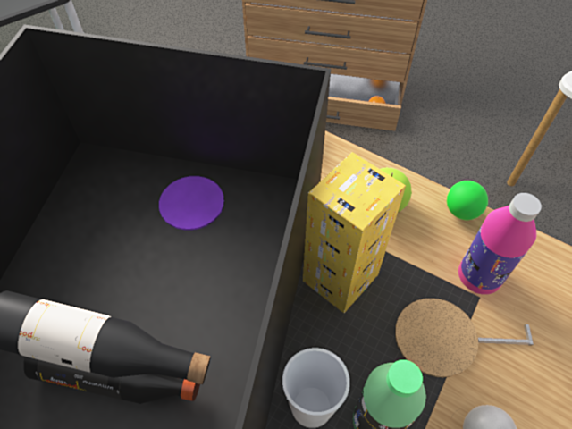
| the surface at (x=464, y=155) distance from viewpoint | 1913 millimetres. |
| the hex key @ (x=510, y=340) z distance from camera | 660 millimetres. |
| camera depth of the surface at (x=557, y=279) | 715 millimetres. |
